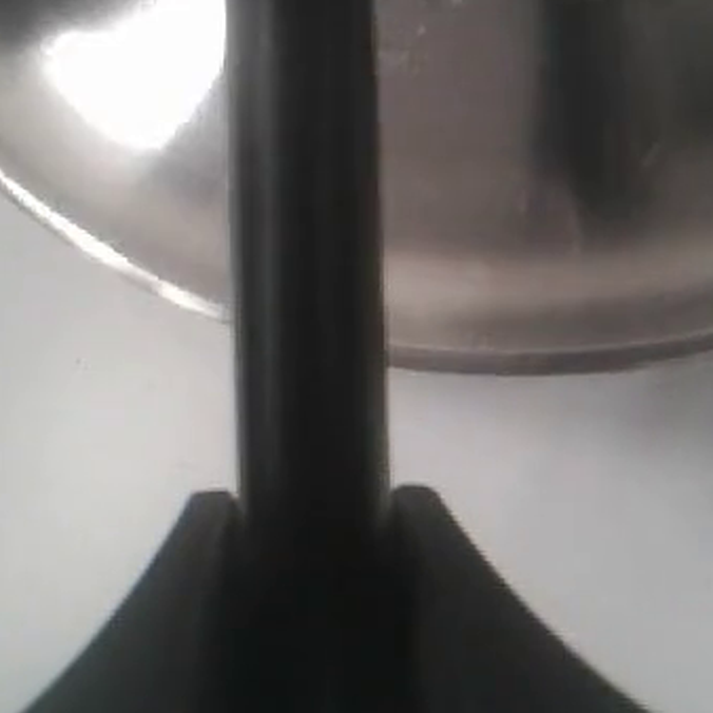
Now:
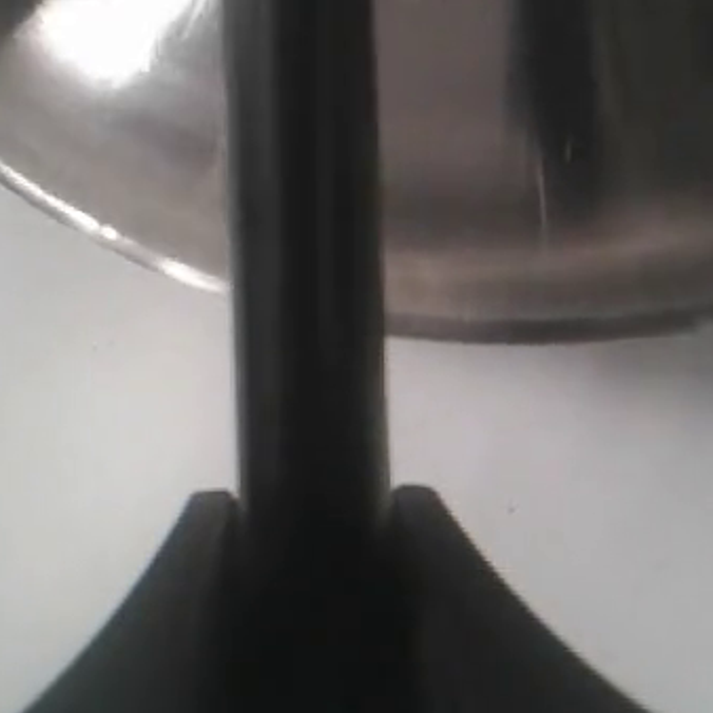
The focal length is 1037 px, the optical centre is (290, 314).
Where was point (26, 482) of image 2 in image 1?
[1, 486]
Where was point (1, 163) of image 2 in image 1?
[10, 181]
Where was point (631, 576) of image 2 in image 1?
[559, 606]
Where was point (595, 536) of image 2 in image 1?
[528, 566]
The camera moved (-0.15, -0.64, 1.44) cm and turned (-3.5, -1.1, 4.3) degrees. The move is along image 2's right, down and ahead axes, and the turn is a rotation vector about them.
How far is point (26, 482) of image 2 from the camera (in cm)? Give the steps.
Match in image 1: (1, 486)
Lens distortion: small
Corrected for the turn = (1, 486) rotated by (3.5, 1.1, -4.3) degrees = (36, 441)
Shift in y = 441 - 482 = -41 px
Pixels from centre = 441 - 314 = 127 px
Depth = (focal length * move down - pixels from centre * move ahead) / shift = (1037 * (-0.64) - 127 * 1.44) / (-41) = (-663.68 - 182.88) / (-41) = -846.56 / (-41) = 20.6 cm
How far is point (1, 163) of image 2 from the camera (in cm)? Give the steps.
Match in image 1: (10, 181)
Lens distortion: small
Corrected for the turn = (10, 181) rotated by (3.5, 1.1, -4.3) degrees = (17, 138)
Shift in y = 138 - 163 = -25 px
Pixels from centre = 138 - 314 = -176 px
Depth = (focal length * move down - pixels from centre * move ahead) / shift = (1037 * (-0.64) - (-176) * 1.44) / (-25) = (-663.68 - (-253.44)) / (-25) = -410.24 / (-25) = 16.4 cm
